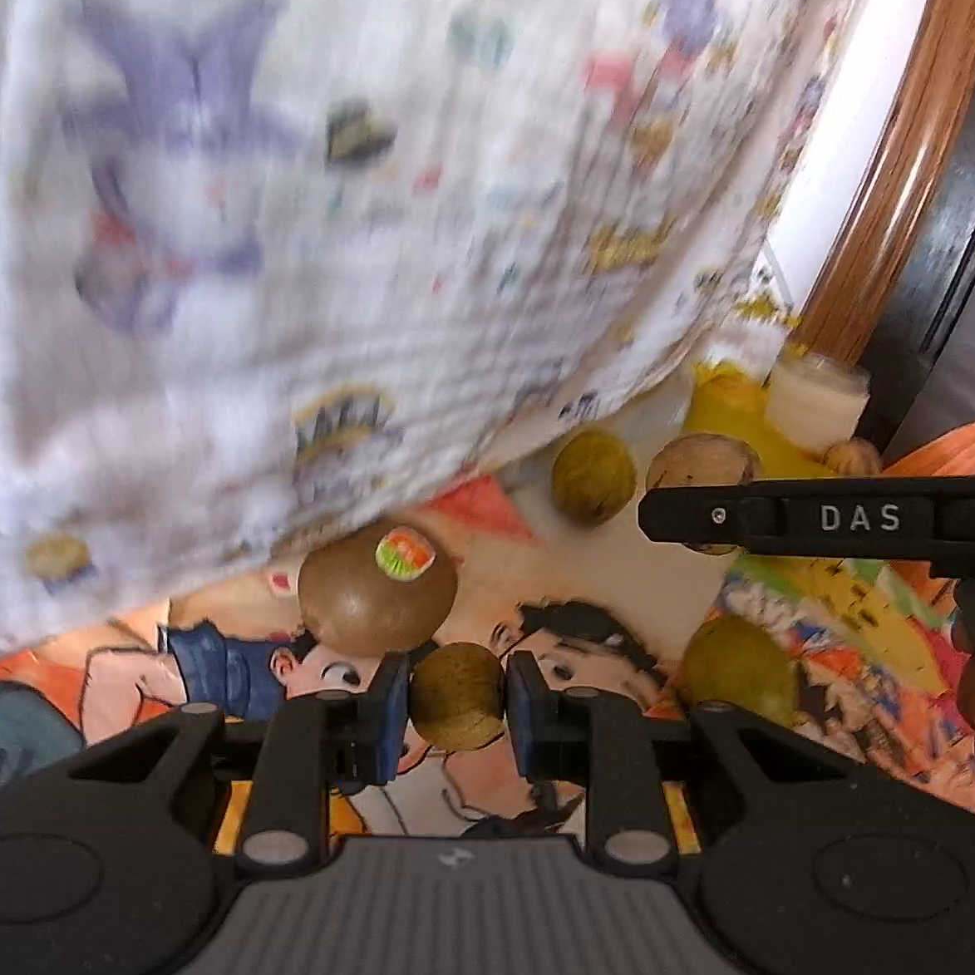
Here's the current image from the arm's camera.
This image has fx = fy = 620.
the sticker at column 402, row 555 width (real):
0.019 m
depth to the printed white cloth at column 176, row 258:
0.096 m
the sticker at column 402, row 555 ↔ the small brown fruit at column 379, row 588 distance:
0.015 m
